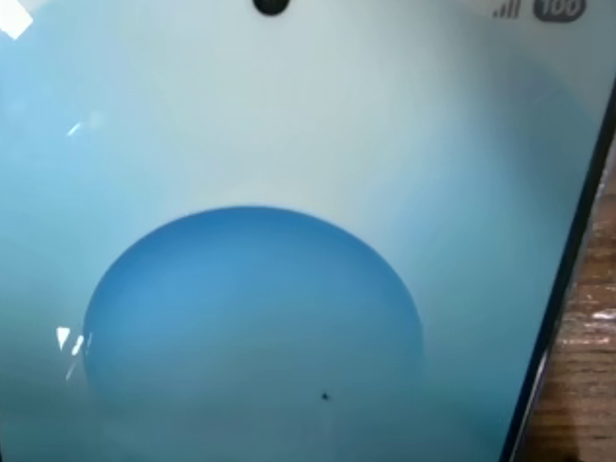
Q1. What distance separates the surface at (94, 268) from the camera, in m? Use a full sentence.
A1. The scene depth at the surface at (94, 268) is 0.071 m.

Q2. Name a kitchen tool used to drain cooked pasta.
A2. A colander

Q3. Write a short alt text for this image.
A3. Close-up of a phone screen showing a blue wallpaper with a large rounded shape.

Q4. Can you tell how far the surface at (274, 377) is from the camera, in m? Use a full sentence.
A4. The surface at (274, 377) is at a depth of 0.079 m.

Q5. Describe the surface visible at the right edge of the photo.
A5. It is a brown surface with a wood-like grain.

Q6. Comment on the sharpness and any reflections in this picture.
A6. The picture is somewhat soft, with small bright reflections on the left side of the glossy screen.

Q7. I'm wondering how far the phone near (271, 311) is from the surface at (274, 377). In m, please. Use a full sentence.
A7. As the crow flies, the surface at (274, 377) to the phone near (271, 311) is 0.010 m.

Q8. Estimate the distance from the camera to the phone near (271, 311). In m, please. Use a full sentence.
A8. The distance from the camera to the phone near (271, 311) is 0.075 m.

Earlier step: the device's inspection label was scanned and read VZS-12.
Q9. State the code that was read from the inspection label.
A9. VZS-12

